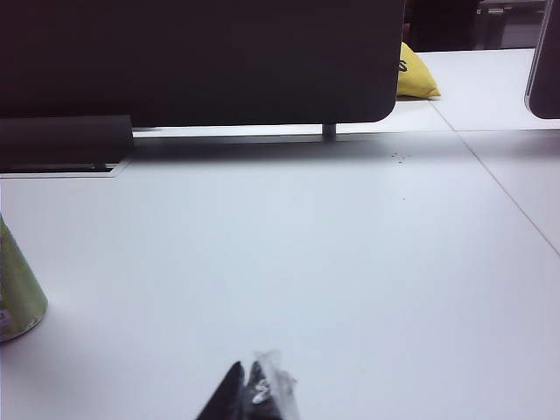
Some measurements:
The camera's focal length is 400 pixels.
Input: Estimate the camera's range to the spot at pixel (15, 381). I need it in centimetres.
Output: 27.1 cm
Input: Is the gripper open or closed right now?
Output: It's hard to tell, since only a blurry dark tip is in view.
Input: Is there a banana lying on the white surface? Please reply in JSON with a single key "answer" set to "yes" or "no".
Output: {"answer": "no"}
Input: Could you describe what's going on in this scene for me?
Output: The view looks across a mostly bare white tabletop with thin seams running through it. Large dark panels hang over the far part, with something yellow behind them, and a green rounded object is partly visible at the left. A blurry dark tip with some clear or silvery material pokes in at the bottom.
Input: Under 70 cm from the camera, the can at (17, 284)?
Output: Yes
